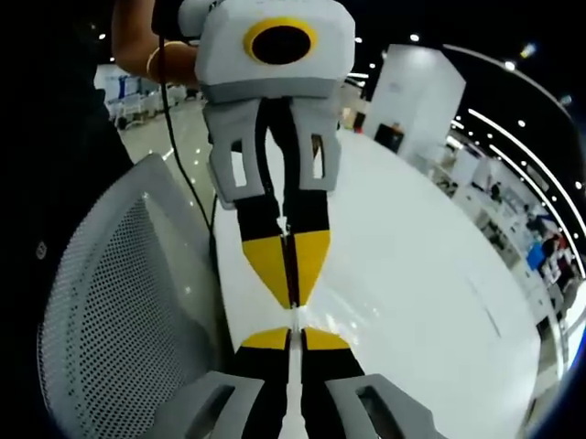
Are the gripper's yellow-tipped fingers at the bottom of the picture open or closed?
Closed, or nearly so
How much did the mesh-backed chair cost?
Can't tell from the photo
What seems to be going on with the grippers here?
Two grippers being brought tip to tip
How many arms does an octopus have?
Eight
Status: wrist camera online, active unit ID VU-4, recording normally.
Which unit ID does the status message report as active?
VU-4
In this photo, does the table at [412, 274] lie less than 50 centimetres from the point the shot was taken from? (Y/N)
Y
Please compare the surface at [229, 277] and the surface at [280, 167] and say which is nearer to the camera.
the surface at [229, 277]
